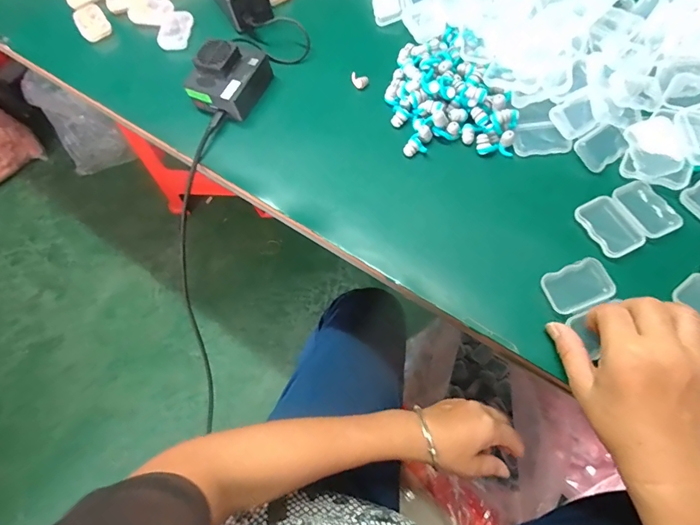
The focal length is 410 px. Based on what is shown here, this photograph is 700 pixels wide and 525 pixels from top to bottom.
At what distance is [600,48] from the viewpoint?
1.318ft

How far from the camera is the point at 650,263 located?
0.356 meters

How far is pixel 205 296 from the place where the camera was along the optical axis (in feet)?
3.922

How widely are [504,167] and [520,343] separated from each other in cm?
17.9

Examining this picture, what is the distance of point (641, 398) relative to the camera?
26.4 cm

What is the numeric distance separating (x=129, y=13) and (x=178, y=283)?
809 mm

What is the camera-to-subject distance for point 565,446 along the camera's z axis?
2.804ft

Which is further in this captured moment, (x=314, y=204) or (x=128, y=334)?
(x=128, y=334)

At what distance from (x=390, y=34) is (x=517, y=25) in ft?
0.478

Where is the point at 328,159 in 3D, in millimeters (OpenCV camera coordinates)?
(-23, -112, 443)

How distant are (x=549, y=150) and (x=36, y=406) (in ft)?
4.604

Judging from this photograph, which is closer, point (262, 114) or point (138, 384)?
point (262, 114)

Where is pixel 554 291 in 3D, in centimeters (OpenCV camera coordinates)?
(17.4, 2.5, 35.0)

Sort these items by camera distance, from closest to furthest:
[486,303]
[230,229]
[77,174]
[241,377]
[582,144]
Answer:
1. [486,303]
2. [582,144]
3. [241,377]
4. [230,229]
5. [77,174]

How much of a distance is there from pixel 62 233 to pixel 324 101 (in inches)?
49.38

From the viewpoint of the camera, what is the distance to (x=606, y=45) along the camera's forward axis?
1.316ft

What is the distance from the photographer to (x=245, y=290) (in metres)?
1.205

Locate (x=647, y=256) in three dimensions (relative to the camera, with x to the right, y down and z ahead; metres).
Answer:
(0.261, -0.005, 0.360)

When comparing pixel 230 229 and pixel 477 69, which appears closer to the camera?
pixel 477 69

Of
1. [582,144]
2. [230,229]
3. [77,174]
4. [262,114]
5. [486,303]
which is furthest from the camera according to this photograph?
[77,174]

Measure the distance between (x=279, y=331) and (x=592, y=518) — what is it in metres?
0.836

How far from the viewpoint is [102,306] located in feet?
3.948

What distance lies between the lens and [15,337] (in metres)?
1.232
